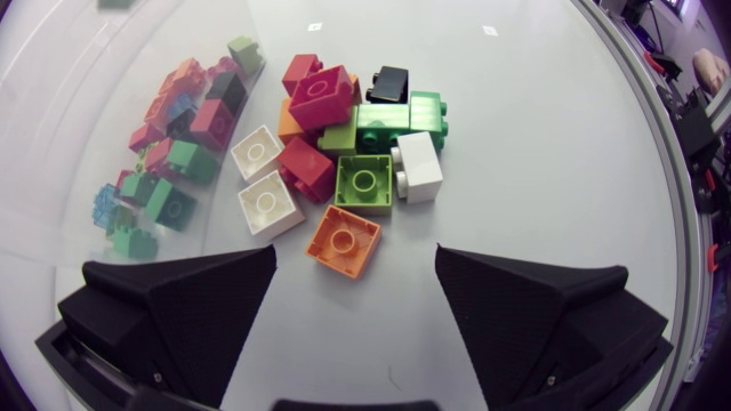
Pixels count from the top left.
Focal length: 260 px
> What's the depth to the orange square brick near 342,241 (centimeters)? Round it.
14 centimeters
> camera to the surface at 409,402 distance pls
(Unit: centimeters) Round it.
11 centimeters
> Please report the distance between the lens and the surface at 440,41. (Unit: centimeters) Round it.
22 centimeters
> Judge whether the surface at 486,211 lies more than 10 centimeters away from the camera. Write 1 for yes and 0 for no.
1
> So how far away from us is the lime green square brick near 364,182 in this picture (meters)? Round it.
0.15 meters
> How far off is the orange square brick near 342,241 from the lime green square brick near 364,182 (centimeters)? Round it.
4 centimeters
